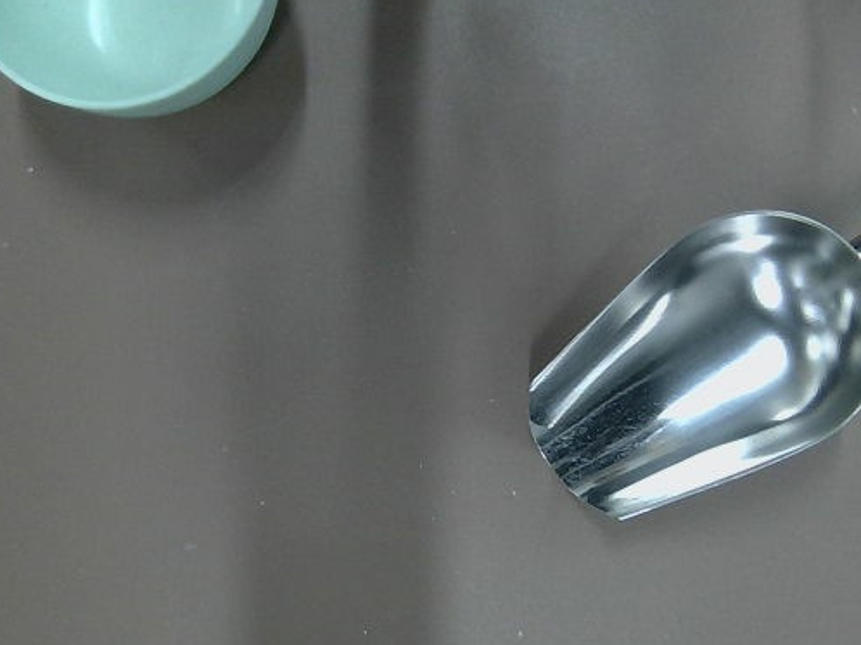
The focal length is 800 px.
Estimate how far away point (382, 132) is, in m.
0.36
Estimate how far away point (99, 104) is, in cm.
31.5
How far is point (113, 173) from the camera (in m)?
0.37
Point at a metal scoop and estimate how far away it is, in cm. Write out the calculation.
Position in the image: (740, 351)
Opposite edges: (751, 212), (838, 429)
Apparent size = √((838 - 751)² + (429 - 212)²) = 234 px
Physical size ≈ 9.3 cm
Depth = focal length × physical size / apparent size = 800 × 9.3 / 234 = 31.8 cm
